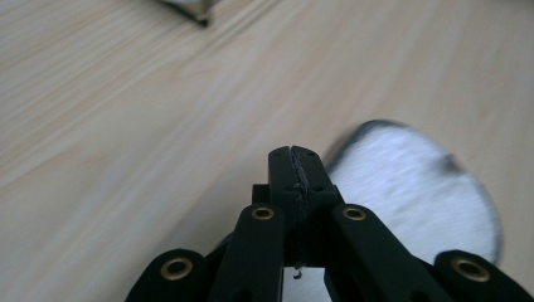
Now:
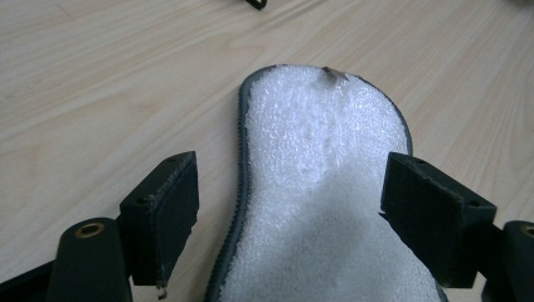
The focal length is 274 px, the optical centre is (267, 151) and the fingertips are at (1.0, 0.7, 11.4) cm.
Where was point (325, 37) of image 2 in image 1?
[278, 47]
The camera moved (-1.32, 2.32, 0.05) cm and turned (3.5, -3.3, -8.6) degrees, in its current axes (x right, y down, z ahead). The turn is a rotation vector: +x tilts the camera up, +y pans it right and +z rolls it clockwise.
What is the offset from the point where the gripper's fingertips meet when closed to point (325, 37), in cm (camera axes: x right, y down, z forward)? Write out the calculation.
Match in image 1: (278, 47)
Lens distortion: small
Without the rotation = (278, 47) rotated by (-3.5, 3.3, 8.6) degrees = (307, 69)
Shift in y = 69 - 37 = 32 px
Pixels from centre = 69 - 151 = -82 px
Depth = (focal length * move down - pixels from centre * move ahead) / shift = (274 * 2.32 - (-82) * 0.05) / 32 = (635.68 - (-4.1)) / 32 = 639.78 / 32 = 20.0 cm
Right of the camera = (x - centre x) * depth / focal length = (325 - 267) * 20.0 / 274 = 4.2 cm
Down from the camera = (y - centre y) * depth / focal length = (37 - 151) * 20.0 / 274 = -8.3 cm
From the fingertips = (right, down, depth) - fingertips = (4.2, -8.3, 20.0) - (1.0, 0.7, 11.4) = (3.2, -9.0, 8.6) cm
Between the fingers? no
